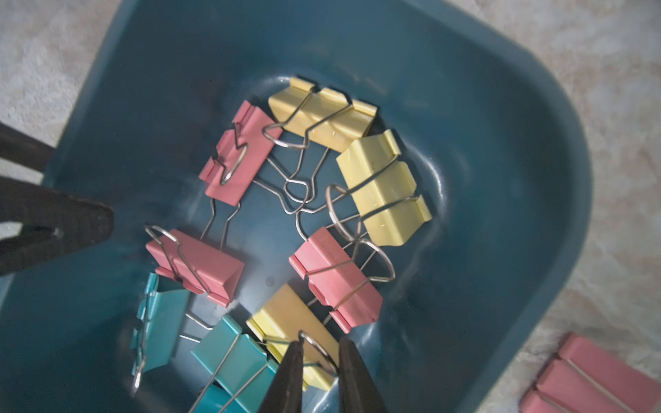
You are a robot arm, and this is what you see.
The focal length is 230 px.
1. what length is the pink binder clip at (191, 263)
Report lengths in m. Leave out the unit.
0.05
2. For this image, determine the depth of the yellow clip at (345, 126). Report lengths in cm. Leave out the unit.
11
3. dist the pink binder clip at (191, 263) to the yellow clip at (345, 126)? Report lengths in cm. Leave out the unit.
11
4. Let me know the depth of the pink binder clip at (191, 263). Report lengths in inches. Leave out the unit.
5
